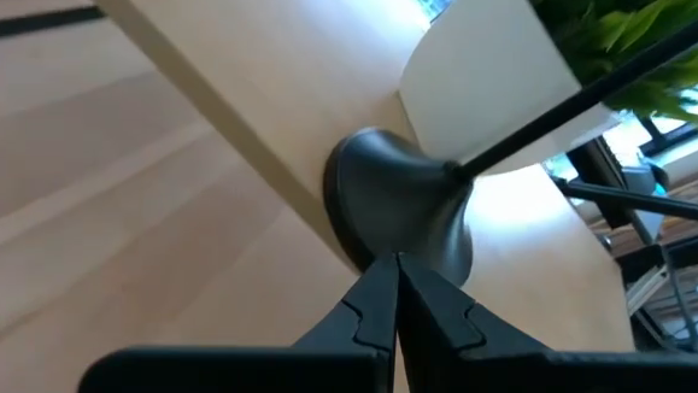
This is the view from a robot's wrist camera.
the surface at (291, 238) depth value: 297 mm.
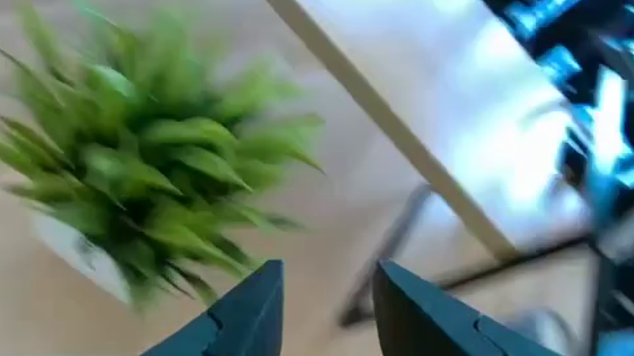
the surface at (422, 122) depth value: 216 mm.
